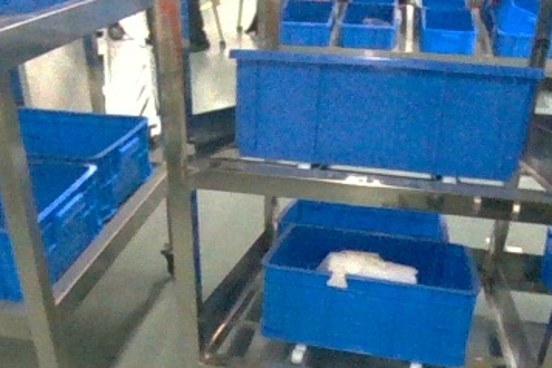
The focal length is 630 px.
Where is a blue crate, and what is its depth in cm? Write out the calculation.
Location: (418, 322)
Opposite edges: (264, 277), (474, 309)
Size in the image = √((474 − 264)² + (309 − 277)²) = 212 px
Actual size ≈ 40.6 cm
Depth = focal length × actual size / size in the image = 630 × 40.6 / 212 = 120.7 cm
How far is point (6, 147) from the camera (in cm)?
98.2
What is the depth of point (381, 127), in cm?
97.9
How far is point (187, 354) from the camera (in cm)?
122.1
